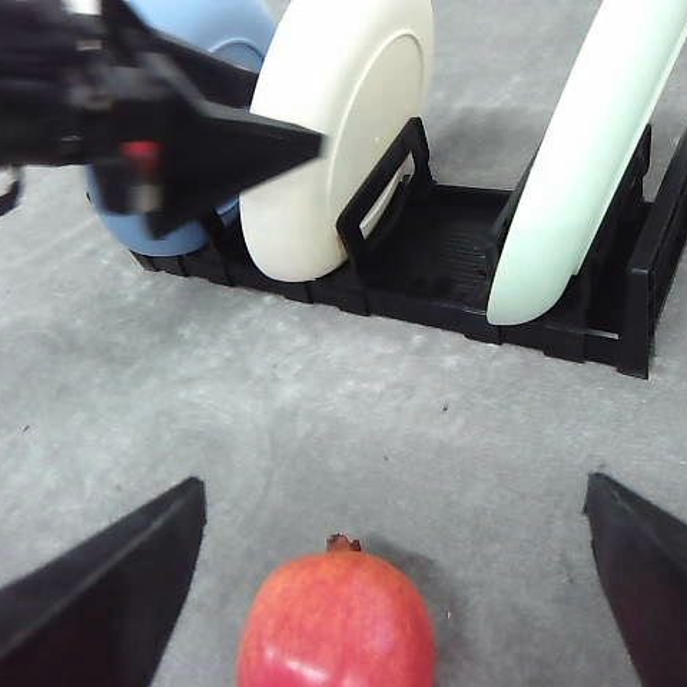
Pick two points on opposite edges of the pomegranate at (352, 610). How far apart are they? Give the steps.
Real span: about 7.0 cm
Edge pixels: (249, 610), (427, 610)
Span in pixels = 427 - 249 = 178 px
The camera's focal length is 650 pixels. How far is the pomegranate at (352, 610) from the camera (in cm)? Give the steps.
Distance from the camera = focal length * real span / span in pixels = 650 * 7.0 / 178 = 25.6 cm
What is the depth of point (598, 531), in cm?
11.5
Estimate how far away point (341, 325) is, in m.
0.430
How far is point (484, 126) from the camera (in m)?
0.519
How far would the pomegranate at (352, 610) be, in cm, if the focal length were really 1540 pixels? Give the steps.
Distance from the camera = focal length * real span / span in pixels = 1540 * 7.0 / 178 = 60.6 cm
